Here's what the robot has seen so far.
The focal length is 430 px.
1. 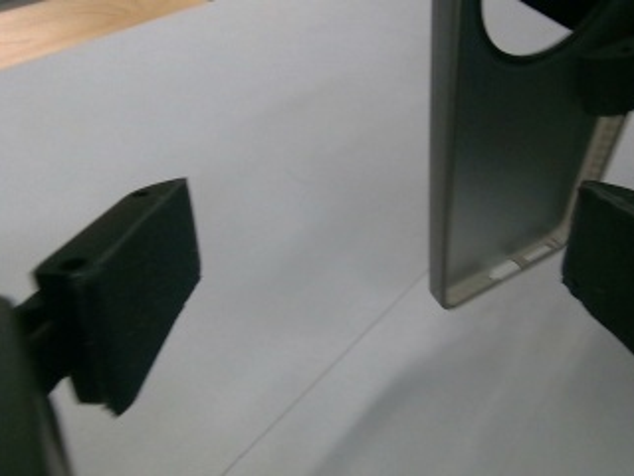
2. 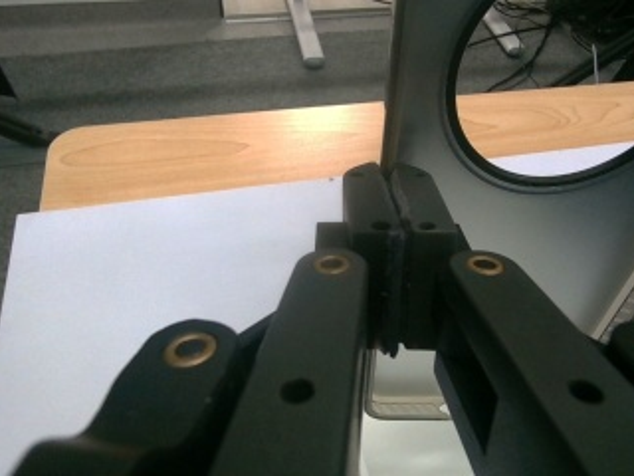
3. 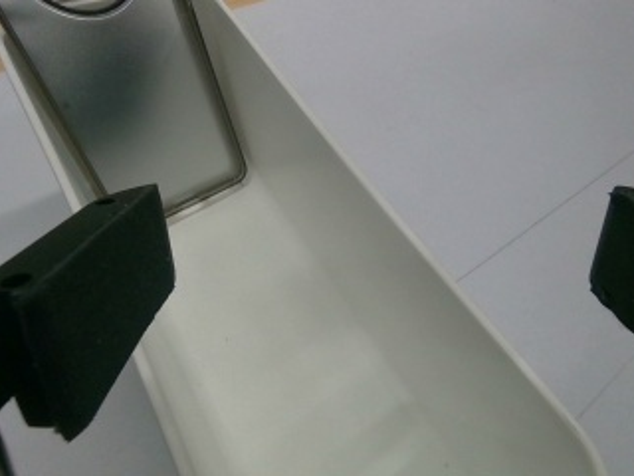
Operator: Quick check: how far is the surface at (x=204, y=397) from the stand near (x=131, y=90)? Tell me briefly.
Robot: ~15.5 cm
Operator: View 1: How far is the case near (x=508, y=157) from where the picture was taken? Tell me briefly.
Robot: It's roughly 14.5 cm from the lens.
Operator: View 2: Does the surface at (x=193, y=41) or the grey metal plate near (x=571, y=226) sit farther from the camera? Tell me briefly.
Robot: The surface at (x=193, y=41).
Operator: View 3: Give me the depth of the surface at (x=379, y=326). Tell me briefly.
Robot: Somewhere near 20.8 cm.
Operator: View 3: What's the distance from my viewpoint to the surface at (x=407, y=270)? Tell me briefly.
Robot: I'd say 15.9 cm.
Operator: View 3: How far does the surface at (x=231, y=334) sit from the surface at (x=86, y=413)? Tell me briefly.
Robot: Roughly 15.6 cm in a straight line.
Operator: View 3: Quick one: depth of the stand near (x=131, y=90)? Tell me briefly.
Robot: It's 22.4 cm away.
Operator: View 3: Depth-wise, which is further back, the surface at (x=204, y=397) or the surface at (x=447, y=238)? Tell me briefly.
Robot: The surface at (x=447, y=238) is further away.
